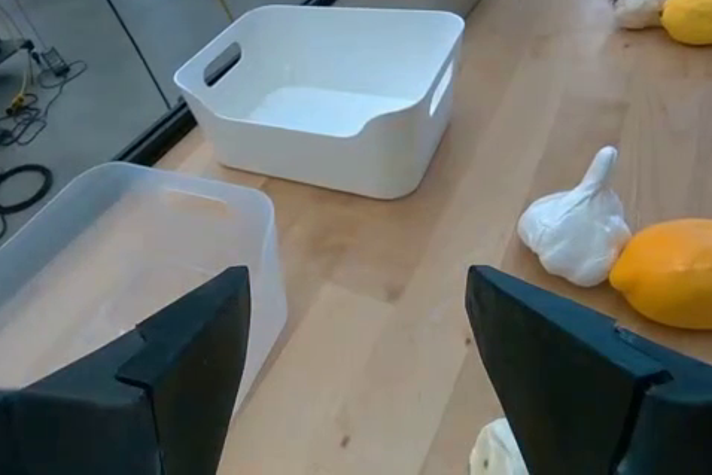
TCP to the yellow lemon at pixel column 699, row 273 along tool axis (m) = 0.102
TCP to the garlic bulb at pixel column 572, row 227 along tool axis (m) = 0.145
the yellow lemon at pixel column 699, row 273 L/R = right
